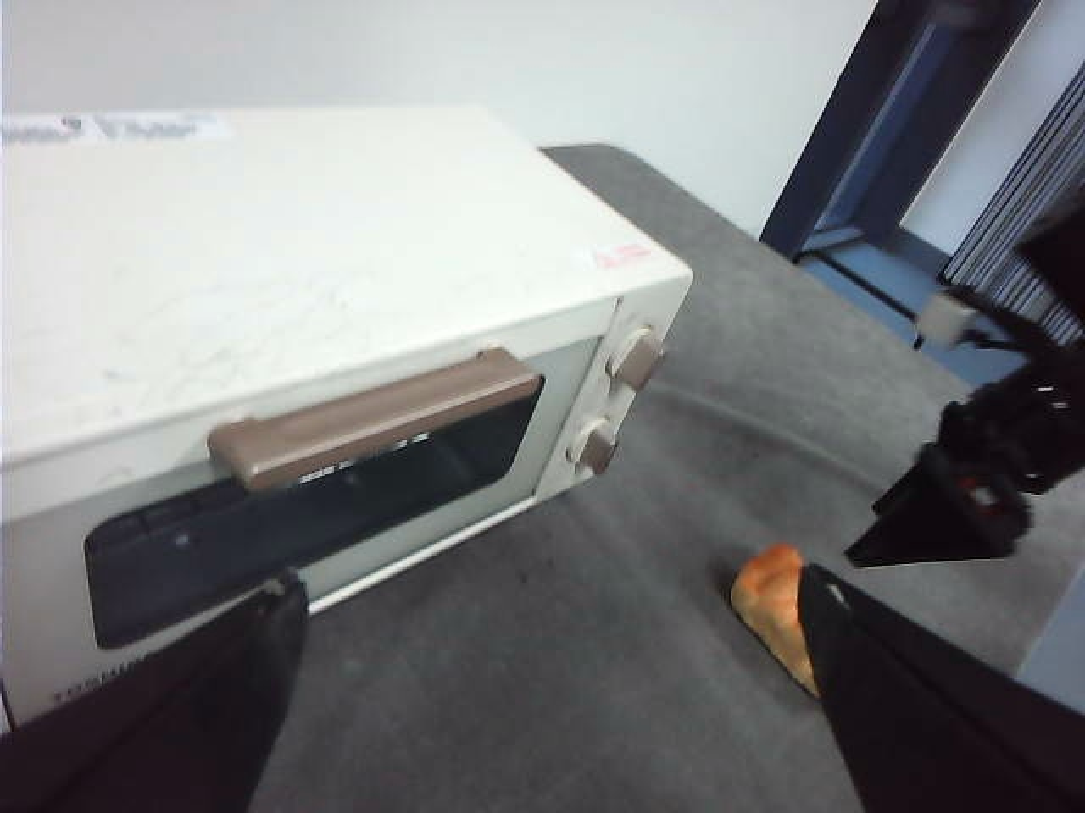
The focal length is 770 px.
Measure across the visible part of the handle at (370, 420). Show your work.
True size ≈ 13.4 cm
Opposite edges: (223, 463), (536, 374)
Apparent size = sqrt((536 - 223)^2 + (463 - 374)^2) = 325 px
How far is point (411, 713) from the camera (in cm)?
41.1
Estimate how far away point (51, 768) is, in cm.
7.1
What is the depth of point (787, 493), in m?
0.66
